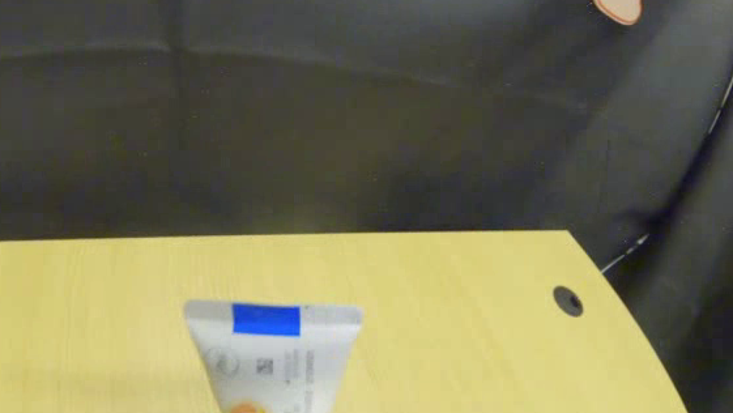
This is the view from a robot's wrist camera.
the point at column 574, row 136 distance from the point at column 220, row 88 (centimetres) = 56.8
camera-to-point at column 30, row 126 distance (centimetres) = 33.8
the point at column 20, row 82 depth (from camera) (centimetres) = 30.7
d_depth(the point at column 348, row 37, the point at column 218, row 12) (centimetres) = 6.9
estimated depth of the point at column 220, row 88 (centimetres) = 41.2
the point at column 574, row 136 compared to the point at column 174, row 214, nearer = point at column 174, row 214
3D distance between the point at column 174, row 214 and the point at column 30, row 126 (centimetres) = 21.9
